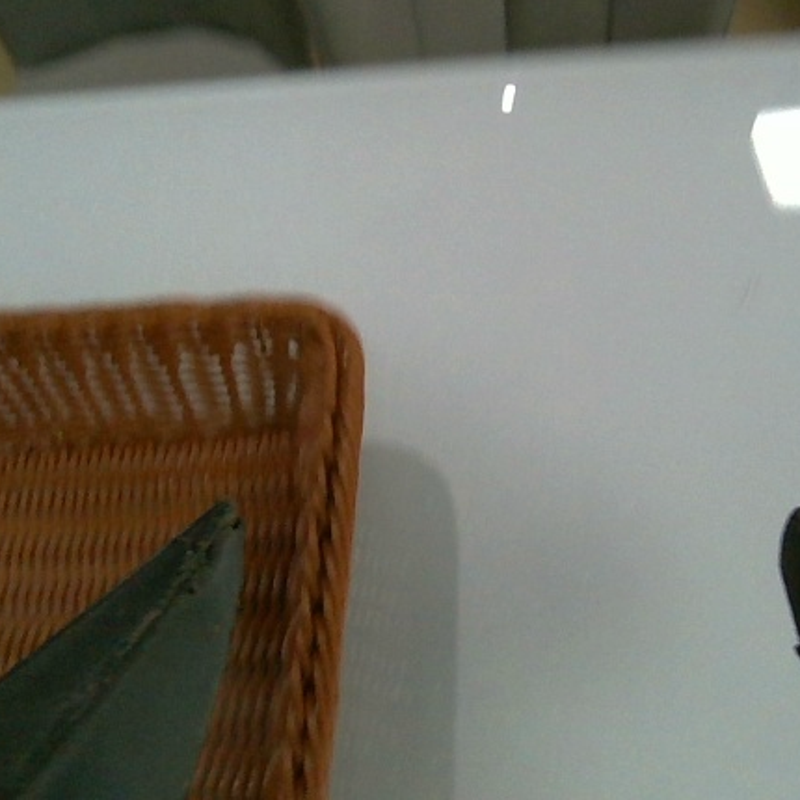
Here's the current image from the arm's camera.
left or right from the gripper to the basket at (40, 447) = Left
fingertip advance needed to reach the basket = 200 millimetres
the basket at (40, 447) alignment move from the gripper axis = Left 201 millimetres / down 136 millimetres
